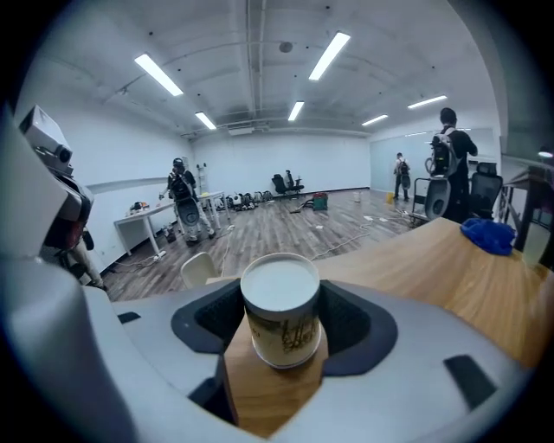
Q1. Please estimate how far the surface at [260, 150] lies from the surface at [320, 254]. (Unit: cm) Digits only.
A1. 488

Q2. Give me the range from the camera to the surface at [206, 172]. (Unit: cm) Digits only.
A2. 495

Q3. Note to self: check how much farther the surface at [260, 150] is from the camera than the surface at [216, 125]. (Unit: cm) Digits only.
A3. 138

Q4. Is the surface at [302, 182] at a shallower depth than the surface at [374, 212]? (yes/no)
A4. no

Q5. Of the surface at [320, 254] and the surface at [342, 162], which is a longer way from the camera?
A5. surface at [342, 162]

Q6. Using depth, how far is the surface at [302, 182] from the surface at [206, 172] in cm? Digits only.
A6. 415

